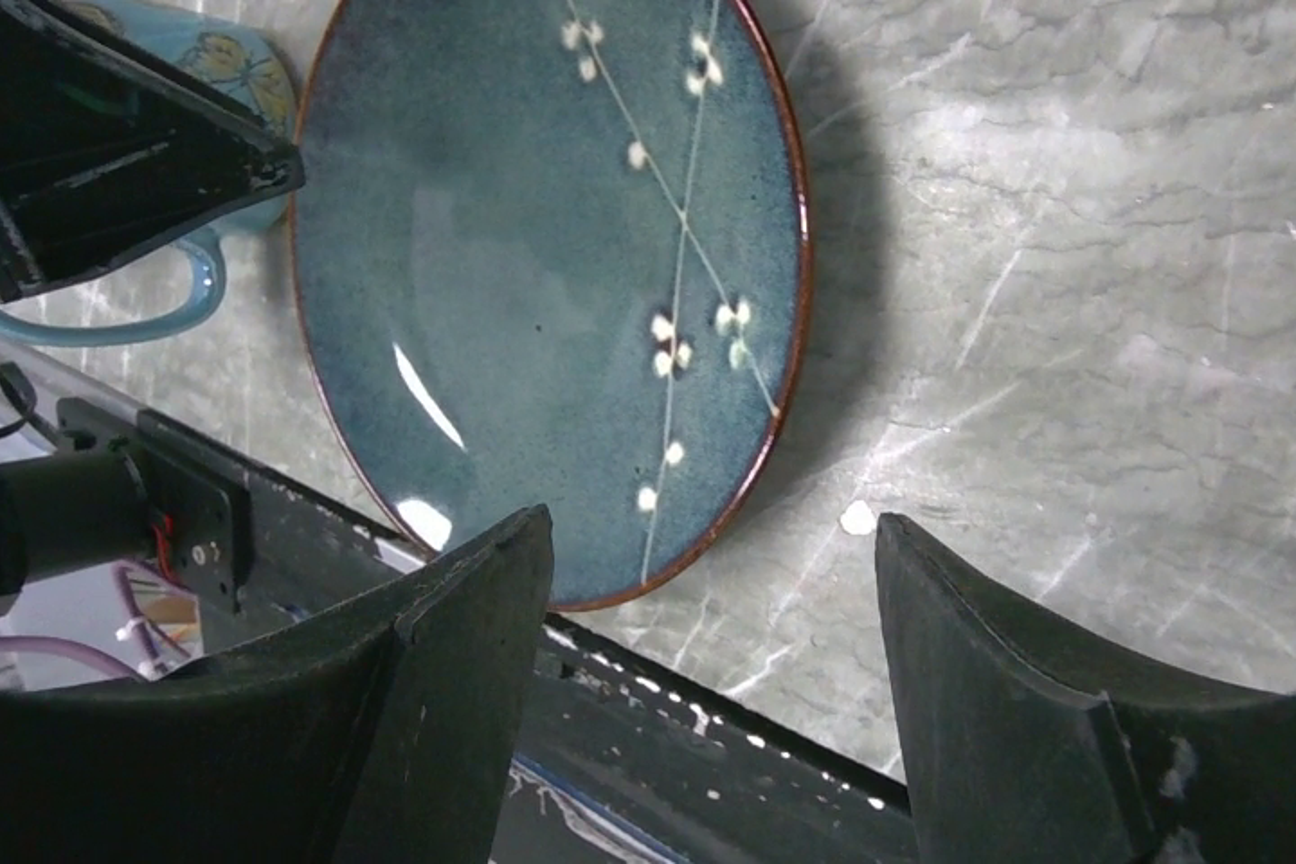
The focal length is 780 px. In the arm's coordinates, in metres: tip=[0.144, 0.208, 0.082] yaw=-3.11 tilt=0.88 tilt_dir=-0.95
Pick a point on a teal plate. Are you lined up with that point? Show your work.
Teal plate: pixel (540, 270)
Where the gripper would land if lowered vertically: (872, 458)
Offset right in the picture ≈ -0.109 m
Offset up in the picture ≈ 0.050 m
Picture right, in the arm's axes = (cos(yaw), sin(yaw)) = (cos(-3.11), sin(-3.11)) = (-1.000, -0.032)
Picture up, in the arm's axes = (-sin(yaw), cos(yaw)) = (0.032, -1.000)
Move = offset right · picture right + offset up · picture up = -0.109 · (-1.000, -0.032) + 0.050 · (0.032, -1.000) = (0.111, -0.047) m
Goal = tip + move = (0.144, 0.208) + (0.111, -0.047) = (0.255, 0.161) m
Distance to move = √(0.111² + (-0.047)²) = 0.121 m
Lined up (within 0.02 m)? 0.121 ≥ 0.02, so no
